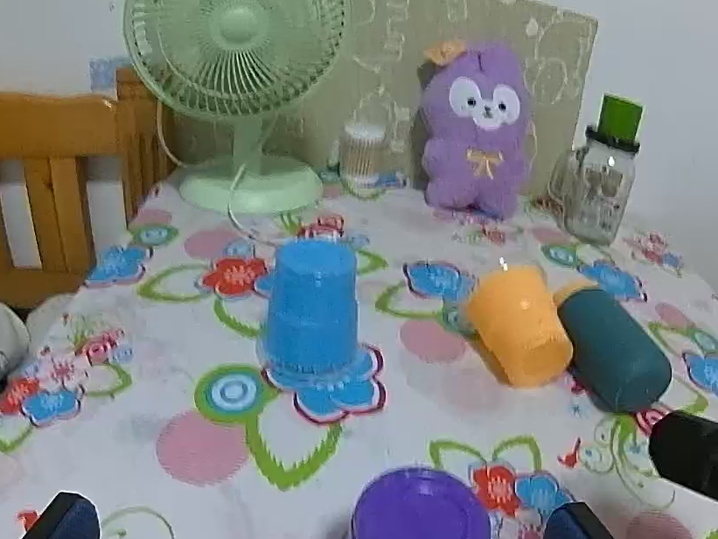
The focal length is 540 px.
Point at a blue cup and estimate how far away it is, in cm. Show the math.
Pixel: (310, 327)
Opposite edges: (310, 239), (310, 376)
Size in pixels = 376 − 239 = 137 px
True size ≈ 9.2 cm
Distance = focal length × true size / size in pixels = 540 × 9.2 / 137 = 36.3 cm
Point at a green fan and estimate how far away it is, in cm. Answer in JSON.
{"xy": [236, 11], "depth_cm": 41.0}
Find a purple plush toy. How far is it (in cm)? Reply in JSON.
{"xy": [475, 98], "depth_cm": 58.3}
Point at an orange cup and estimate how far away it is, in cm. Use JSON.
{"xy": [513, 315], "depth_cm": 36.3}
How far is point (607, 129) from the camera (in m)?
0.54
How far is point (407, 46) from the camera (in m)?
0.62
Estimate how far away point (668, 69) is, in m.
0.59
